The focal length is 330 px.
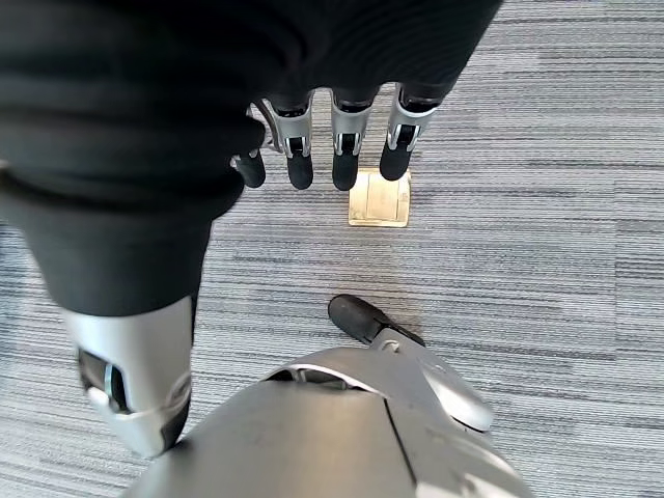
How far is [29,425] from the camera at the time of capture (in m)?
0.63

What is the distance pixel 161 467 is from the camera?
0.09m

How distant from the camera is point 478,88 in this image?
54.2cm

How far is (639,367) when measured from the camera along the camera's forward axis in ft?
1.65

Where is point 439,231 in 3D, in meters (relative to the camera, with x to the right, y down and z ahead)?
(0.205, -0.055, 0.546)

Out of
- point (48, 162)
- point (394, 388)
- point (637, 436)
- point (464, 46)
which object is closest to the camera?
point (48, 162)

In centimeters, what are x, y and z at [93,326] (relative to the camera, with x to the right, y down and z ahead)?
(-4.2, 1.2, 6.2)

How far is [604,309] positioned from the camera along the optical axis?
51.3 cm

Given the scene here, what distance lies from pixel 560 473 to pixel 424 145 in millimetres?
574

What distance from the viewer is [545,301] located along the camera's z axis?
0.52 m

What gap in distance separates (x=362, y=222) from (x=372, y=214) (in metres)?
0.02

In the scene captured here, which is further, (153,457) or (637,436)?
(637,436)

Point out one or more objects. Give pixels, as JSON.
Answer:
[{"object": "brass floor plate", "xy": [379, 197]}]

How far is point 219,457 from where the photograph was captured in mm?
82

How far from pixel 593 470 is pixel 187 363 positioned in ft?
2.32

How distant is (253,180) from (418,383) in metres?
0.17

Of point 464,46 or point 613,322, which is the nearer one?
point 464,46

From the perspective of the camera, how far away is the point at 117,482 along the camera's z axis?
592mm
